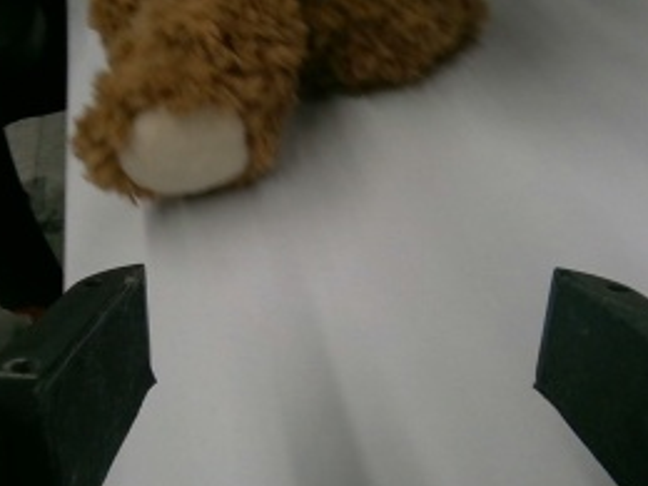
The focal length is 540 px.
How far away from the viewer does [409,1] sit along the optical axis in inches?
8.51

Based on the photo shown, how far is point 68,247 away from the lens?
0.227 meters

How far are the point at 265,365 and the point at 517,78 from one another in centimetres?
16.1

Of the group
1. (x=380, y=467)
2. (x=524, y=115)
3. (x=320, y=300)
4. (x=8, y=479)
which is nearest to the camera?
(x=8, y=479)

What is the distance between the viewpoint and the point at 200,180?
0.205 meters

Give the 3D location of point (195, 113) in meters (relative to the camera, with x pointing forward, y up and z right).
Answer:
(0.183, 0.044, -0.044)

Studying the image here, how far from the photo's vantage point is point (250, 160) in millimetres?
209

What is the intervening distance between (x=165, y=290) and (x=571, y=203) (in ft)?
0.484

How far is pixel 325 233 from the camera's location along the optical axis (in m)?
0.203

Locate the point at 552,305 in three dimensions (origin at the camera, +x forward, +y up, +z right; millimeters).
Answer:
(99, -11, 40)

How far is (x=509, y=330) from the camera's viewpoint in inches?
6.47

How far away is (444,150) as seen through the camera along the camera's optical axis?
0.712 ft

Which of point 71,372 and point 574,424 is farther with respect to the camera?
point 574,424

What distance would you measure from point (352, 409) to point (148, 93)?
12.0 cm

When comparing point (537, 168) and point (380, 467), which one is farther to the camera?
point (537, 168)

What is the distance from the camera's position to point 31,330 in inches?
2.81

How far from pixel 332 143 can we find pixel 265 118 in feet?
0.142

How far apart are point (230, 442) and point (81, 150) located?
116 mm

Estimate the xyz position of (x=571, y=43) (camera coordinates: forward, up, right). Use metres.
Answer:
(0.242, 0.086, 0.107)

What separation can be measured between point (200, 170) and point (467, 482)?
13.5 centimetres

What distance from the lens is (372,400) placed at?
0.159 meters

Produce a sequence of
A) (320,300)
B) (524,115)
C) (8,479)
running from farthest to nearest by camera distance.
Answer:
(524,115), (320,300), (8,479)

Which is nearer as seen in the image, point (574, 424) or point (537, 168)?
point (574, 424)
